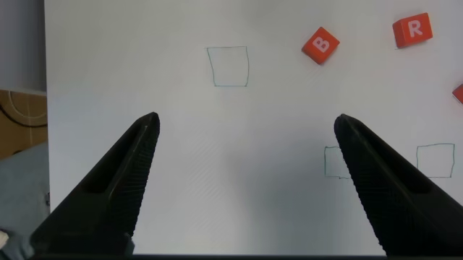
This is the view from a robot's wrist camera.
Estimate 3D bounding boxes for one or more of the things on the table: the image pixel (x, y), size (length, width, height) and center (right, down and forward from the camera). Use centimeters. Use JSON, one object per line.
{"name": "red letter block", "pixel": [414, 29], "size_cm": [3.5, 3.0, 1.7], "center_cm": [20.6, -11.3, 27.2]}
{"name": "red letter block", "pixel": [322, 44], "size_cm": [3.2, 2.9, 1.7], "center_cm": [10.4, -9.7, 27.6]}

